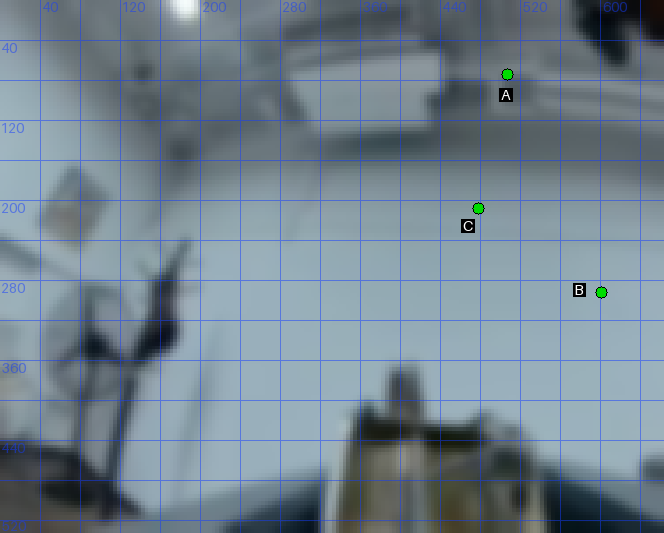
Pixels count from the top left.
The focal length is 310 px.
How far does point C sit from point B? 86 cm.
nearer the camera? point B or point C Point B.
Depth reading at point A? 143 cm.
